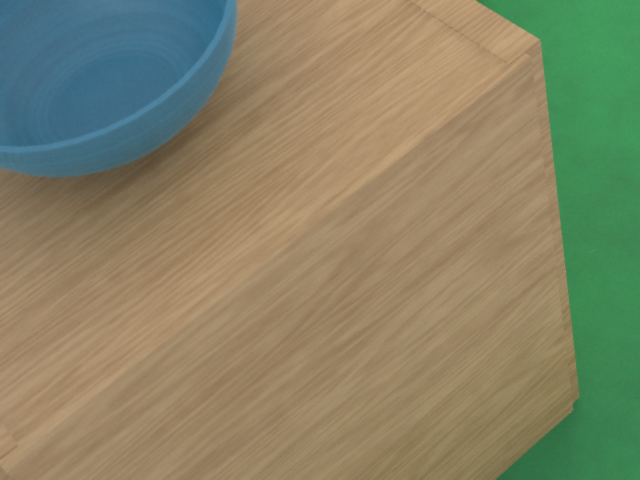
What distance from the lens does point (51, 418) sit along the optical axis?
409 mm

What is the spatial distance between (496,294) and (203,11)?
19.4cm

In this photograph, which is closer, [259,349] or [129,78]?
[259,349]

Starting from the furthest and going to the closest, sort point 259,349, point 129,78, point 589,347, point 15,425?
point 589,347, point 129,78, point 259,349, point 15,425

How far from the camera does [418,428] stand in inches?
22.83

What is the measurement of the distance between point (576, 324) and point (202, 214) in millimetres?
352

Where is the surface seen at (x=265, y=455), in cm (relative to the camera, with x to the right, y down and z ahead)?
(-2.4, 9.5, 50.4)

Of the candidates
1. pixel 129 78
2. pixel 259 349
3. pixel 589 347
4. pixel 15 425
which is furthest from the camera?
pixel 589 347

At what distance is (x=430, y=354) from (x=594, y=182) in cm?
29.7

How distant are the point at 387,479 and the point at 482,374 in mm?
73

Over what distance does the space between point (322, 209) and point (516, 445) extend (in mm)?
288

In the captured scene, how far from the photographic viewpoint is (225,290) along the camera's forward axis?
42.6 cm

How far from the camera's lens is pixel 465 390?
58.9 cm

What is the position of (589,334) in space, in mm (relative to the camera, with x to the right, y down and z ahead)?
(170, 60, 720)

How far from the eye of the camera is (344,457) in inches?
21.61

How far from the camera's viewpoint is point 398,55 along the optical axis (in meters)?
0.480

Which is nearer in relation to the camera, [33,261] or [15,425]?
[15,425]

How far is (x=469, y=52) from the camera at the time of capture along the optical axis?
1.546 feet

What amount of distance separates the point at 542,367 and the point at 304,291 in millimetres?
225

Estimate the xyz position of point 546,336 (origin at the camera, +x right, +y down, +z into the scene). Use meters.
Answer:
(0.122, 0.052, 0.613)

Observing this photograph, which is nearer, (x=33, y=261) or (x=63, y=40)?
(x=33, y=261)

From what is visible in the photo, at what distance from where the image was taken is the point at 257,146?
0.467 m

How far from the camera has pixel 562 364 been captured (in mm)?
645
